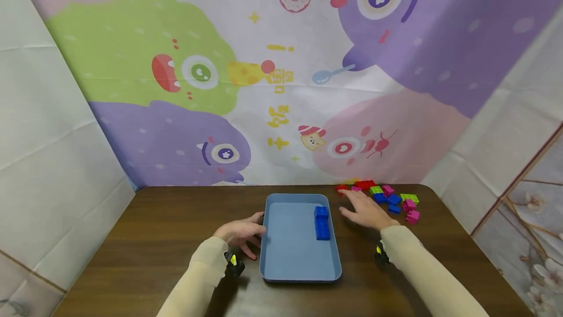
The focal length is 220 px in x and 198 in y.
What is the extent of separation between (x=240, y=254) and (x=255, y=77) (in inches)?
18.56

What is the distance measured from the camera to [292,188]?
777 millimetres

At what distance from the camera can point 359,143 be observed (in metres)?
0.604

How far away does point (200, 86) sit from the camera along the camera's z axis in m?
0.510

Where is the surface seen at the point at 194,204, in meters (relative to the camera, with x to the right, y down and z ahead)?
(-0.274, 0.156, 0.681)

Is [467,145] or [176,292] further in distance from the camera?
[467,145]

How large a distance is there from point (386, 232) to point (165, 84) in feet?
2.007

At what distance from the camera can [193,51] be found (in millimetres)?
453

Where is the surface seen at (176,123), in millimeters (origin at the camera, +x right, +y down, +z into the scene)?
(-279, -102, 576)

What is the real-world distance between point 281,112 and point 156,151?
1.274 ft

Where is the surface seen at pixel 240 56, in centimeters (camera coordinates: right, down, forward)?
(-8.7, -23.0, 44.8)

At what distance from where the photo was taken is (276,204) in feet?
2.235

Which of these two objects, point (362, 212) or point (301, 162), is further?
point (301, 162)

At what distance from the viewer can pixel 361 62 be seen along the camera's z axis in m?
0.461

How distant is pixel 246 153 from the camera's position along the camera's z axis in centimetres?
65.7

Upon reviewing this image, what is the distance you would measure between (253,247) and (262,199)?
7.47 inches

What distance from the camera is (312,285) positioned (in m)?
0.517

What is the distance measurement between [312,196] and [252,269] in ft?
0.918

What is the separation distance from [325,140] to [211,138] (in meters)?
0.314

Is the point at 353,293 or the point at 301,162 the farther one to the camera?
the point at 301,162

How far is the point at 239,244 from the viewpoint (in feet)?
1.772

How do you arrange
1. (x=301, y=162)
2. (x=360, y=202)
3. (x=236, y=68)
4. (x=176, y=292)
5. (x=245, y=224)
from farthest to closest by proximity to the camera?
(x=301, y=162) > (x=360, y=202) > (x=245, y=224) > (x=236, y=68) > (x=176, y=292)

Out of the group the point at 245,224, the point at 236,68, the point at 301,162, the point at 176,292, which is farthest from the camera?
the point at 301,162
